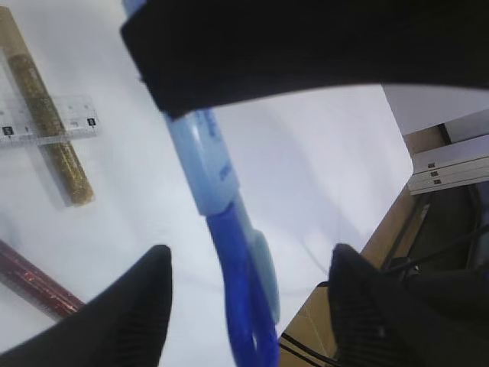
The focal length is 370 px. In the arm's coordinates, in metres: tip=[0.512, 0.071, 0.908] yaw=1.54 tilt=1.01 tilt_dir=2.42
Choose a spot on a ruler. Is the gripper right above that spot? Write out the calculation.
Ruler: at (19, 133)
Where the gripper would land: (66, 285)
Offset right in the image ~ -0.041 m
Offset up in the image ~ 0.081 m
Image right, in the arm's axes = (cos(yaw), sin(yaw)) = (cos(1.54), sin(1.54)) = (0.031, 1.000)
Image up, in the arm's axes = (-sin(yaw), cos(yaw)) = (-1.000, 0.031)
Move = offset right * image right + offset up * image up = -0.041 * (0.031, 1.000) + 0.081 * (-1.000, 0.031) = (-0.082, -0.038) m
New position = tip + move = (0.512, 0.071) + (-0.082, -0.038) = (0.430, 0.033) m
Distance to move = sqrt((-0.082)**2 + (-0.038)**2) = 0.090 m
Lined up (within 0.02 m)? 0.090 >= 0.02, so no
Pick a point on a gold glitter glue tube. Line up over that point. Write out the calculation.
Gold glitter glue tube: at (41, 107)
Where the gripper would land: (66, 285)
Offset right in the image ~ -0.032 m
Offset up in the image ~ 0.102 m
Image right, in the arm's axes = (cos(yaw), sin(yaw)) = (cos(1.54), sin(1.54)) = (0.031, 1.000)
Image up, in the arm's axes = (-sin(yaw), cos(yaw)) = (-1.000, 0.031)
Move = offset right * image right + offset up * image up = -0.032 * (0.031, 1.000) + 0.102 * (-1.000, 0.031) = (-0.103, -0.029) m
New position = tip + move = (0.512, 0.071) + (-0.103, -0.029) = (0.409, 0.042) m
Distance to move = sqrt((-0.103)**2 + (-0.029)**2) = 0.107 m
Lined up before the move (within 0.02 m)? 0.107 >= 0.02, so no
